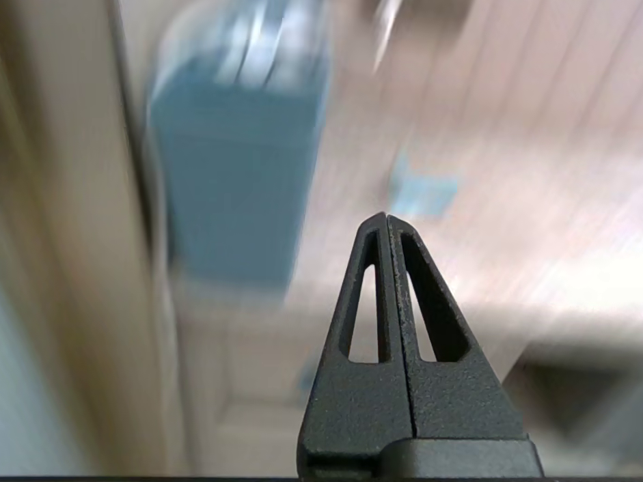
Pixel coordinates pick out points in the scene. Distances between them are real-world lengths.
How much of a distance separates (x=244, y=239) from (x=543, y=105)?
2.202 ft

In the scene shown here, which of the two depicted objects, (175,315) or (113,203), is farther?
(175,315)

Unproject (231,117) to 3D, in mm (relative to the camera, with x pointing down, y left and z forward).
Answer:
(-81, 58, 296)

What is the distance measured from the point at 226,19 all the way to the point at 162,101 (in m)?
0.101

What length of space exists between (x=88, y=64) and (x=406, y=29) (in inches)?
22.46

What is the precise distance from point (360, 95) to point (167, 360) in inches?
21.10

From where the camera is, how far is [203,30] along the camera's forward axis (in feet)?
1.122

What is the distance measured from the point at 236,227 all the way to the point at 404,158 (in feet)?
1.109

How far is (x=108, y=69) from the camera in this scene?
30.1cm

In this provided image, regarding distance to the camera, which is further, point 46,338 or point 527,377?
point 527,377

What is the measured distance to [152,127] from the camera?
1.005 feet

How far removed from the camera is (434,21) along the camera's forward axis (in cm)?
71.6

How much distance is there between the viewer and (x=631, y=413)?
2.093 ft

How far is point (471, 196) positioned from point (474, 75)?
31.5cm

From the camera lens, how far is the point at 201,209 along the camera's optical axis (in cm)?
34.8

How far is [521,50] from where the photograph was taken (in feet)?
2.397

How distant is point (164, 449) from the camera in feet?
2.087

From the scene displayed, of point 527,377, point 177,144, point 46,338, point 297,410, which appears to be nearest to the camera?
point 177,144

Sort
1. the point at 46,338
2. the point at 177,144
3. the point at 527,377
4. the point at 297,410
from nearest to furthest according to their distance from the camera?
the point at 177,144
the point at 46,338
the point at 297,410
the point at 527,377

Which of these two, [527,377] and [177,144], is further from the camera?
[527,377]

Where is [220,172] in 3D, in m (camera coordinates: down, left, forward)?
(-0.049, 0.072, 0.322)

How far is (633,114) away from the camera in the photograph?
0.779m

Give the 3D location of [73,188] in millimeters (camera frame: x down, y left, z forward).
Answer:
(-40, 189, 349)
